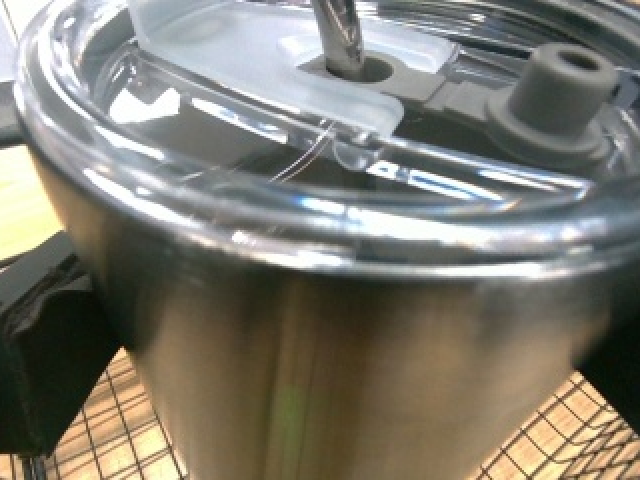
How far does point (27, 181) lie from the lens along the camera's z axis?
268 millimetres

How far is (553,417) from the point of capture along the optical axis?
0.196 m

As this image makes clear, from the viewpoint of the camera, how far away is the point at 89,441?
17.0 centimetres

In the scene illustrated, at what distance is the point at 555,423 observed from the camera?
0.639 ft
